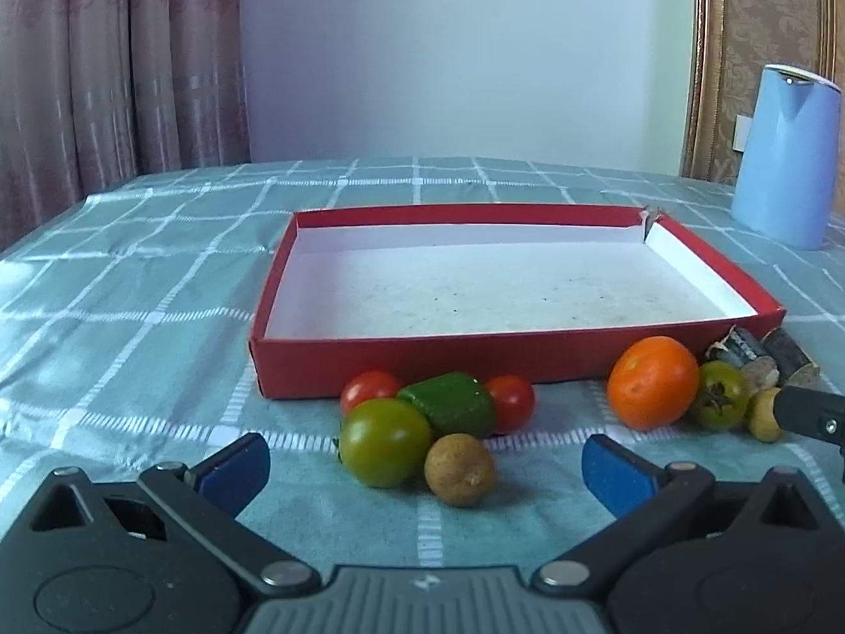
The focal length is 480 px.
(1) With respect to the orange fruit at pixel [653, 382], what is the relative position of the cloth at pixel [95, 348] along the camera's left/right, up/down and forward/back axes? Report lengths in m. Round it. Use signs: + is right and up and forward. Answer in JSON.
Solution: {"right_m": -0.31, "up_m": 0.01, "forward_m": 0.05}
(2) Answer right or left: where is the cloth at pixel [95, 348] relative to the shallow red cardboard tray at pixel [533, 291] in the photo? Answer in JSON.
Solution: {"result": "left"}
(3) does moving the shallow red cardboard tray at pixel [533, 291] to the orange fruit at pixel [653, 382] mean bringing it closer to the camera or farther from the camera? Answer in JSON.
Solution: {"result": "closer"}
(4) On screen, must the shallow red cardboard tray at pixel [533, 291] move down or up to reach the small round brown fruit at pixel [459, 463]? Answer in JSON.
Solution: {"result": "down"}
